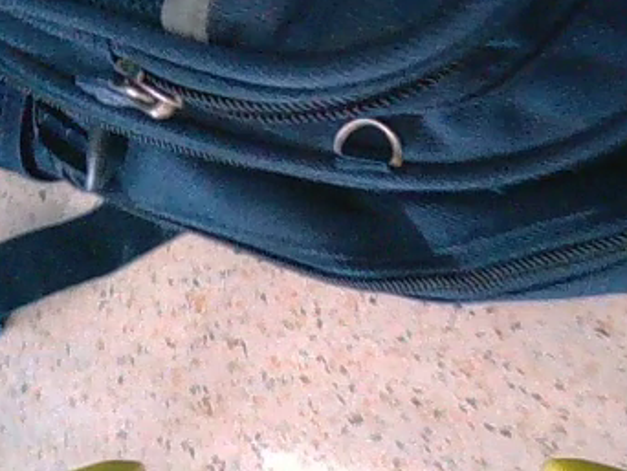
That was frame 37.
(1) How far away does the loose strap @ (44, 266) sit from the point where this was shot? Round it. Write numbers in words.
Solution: Twenty-six centimetres.
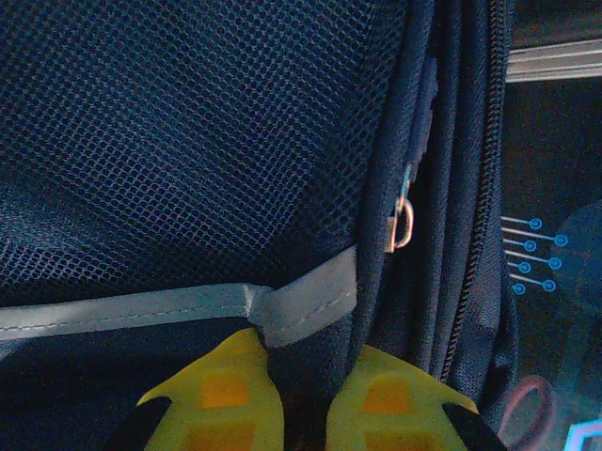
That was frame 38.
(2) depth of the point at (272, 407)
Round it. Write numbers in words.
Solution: Six centimetres.
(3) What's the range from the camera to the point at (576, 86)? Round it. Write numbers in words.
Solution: Fifty-six centimetres.
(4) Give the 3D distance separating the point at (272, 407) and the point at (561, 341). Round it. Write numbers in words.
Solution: Sixty-six centimetres.
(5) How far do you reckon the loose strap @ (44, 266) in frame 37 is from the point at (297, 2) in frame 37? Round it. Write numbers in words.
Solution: Eighteen centimetres.
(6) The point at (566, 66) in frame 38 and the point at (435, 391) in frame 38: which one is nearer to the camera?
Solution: The point at (435, 391) in frame 38.
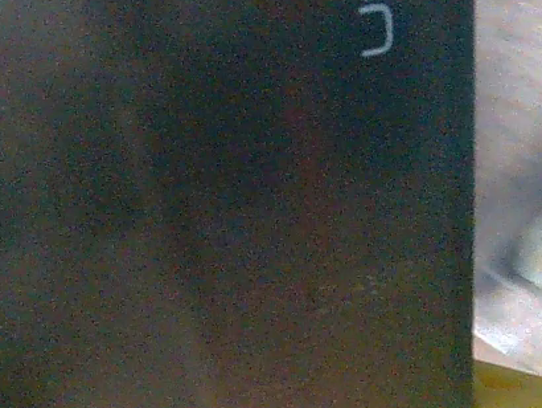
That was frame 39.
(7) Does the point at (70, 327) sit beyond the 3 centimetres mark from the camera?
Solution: Yep.
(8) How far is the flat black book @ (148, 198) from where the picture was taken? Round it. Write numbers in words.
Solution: Five centimetres.
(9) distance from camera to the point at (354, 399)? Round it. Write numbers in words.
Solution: Seven centimetres.
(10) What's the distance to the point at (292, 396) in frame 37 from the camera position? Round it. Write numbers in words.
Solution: Twenty-three centimetres.
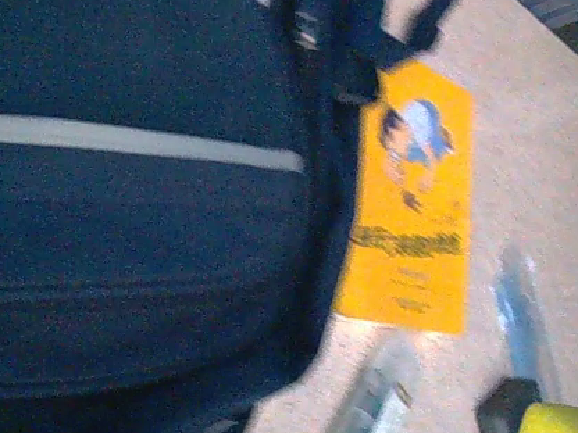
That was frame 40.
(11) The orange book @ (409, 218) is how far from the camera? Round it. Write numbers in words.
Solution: Forty-two centimetres.
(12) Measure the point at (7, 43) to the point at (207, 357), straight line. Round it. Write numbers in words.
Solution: Fourteen centimetres.
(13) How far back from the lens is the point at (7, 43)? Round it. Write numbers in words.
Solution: Eighteen centimetres.
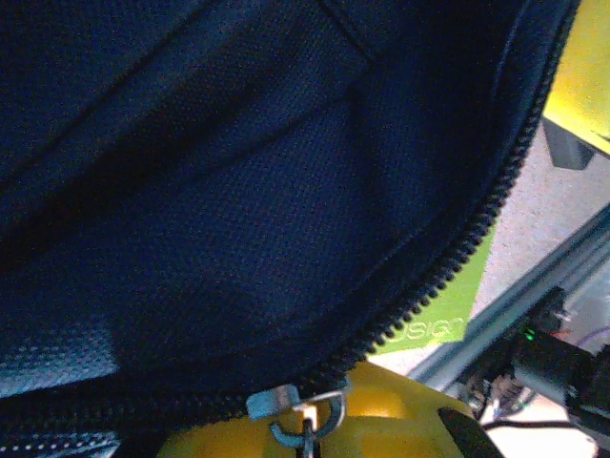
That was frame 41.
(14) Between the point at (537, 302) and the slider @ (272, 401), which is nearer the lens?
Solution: The slider @ (272, 401).
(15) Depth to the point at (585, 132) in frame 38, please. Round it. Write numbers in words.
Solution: Fifty-five centimetres.
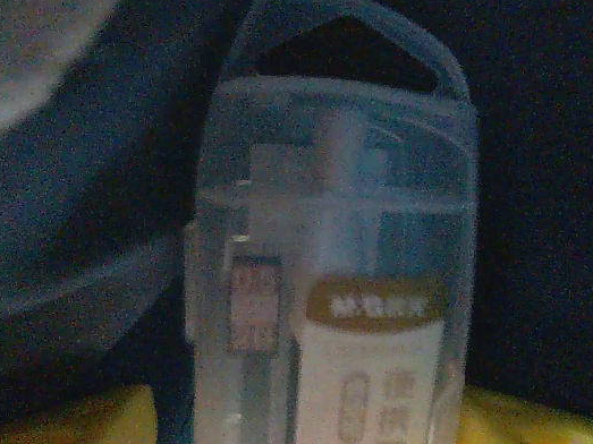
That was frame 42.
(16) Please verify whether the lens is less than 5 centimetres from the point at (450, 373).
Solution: Nope.
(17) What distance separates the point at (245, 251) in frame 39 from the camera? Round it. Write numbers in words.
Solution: Six centimetres.
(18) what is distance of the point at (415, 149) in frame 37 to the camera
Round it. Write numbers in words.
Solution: Thirteen centimetres.
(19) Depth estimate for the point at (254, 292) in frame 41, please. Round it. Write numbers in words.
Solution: Nine centimetres.
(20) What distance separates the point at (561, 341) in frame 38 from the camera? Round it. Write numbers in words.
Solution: Fifty-six centimetres.
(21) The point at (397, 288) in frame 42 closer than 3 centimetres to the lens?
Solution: Nope.
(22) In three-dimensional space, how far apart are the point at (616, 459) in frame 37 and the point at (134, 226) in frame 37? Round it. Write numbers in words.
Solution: Seventeen centimetres.
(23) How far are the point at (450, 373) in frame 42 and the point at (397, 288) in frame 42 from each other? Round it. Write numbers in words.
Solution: Two centimetres.
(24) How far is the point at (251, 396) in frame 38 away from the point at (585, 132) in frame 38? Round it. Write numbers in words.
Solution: Sixty-eight centimetres.
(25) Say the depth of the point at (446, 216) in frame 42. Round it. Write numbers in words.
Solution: Eight centimetres.
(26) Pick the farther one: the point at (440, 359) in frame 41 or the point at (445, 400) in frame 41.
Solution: The point at (440, 359) in frame 41.
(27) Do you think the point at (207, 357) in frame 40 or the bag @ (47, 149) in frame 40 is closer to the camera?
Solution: The bag @ (47, 149) in frame 40.
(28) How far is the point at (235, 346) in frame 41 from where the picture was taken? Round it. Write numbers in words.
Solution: Eight centimetres.
